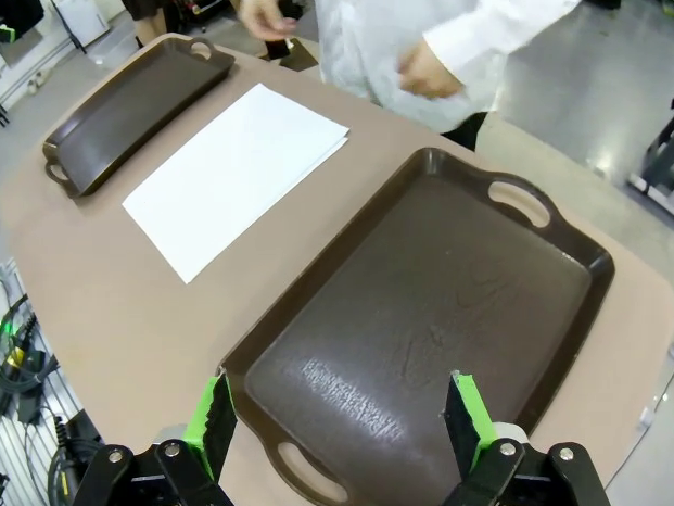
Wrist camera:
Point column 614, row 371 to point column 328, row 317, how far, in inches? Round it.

13 inches

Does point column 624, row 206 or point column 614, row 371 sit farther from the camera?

point column 624, row 206

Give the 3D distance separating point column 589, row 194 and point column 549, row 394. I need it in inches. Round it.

56 inches

